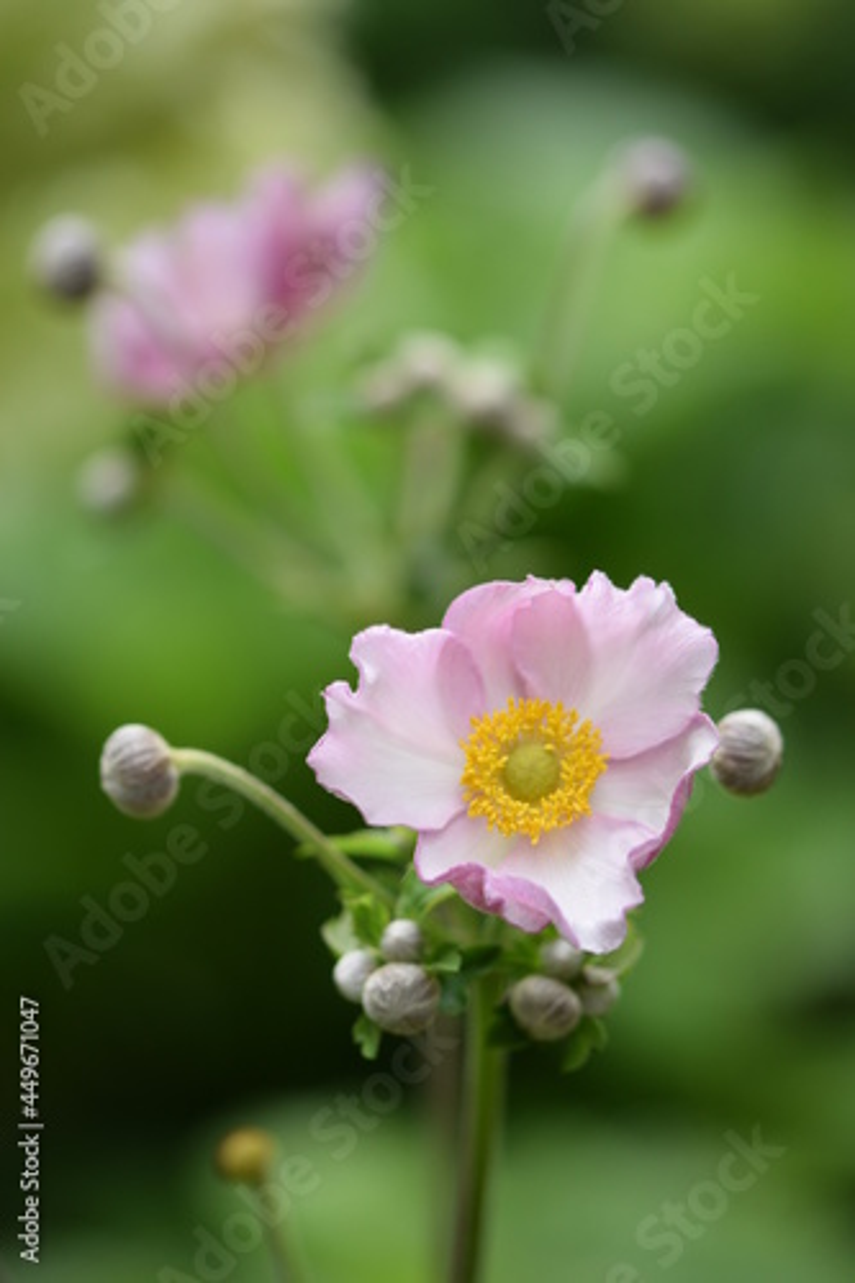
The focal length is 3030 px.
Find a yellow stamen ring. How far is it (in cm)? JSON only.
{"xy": [532, 768], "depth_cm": 45.2}
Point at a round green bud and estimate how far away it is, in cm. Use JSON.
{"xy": [137, 771], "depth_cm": 44.6}
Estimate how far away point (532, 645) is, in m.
0.445
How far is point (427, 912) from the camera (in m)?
0.446
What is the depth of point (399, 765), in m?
0.438
